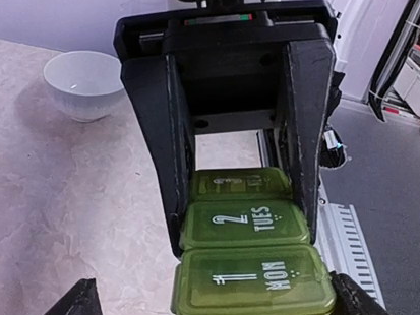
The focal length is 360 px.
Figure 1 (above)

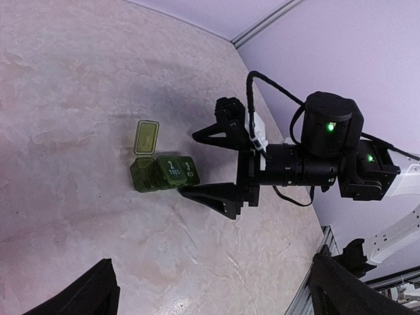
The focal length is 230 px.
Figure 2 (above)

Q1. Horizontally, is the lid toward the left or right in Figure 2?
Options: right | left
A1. left

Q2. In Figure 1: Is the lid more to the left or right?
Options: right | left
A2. right

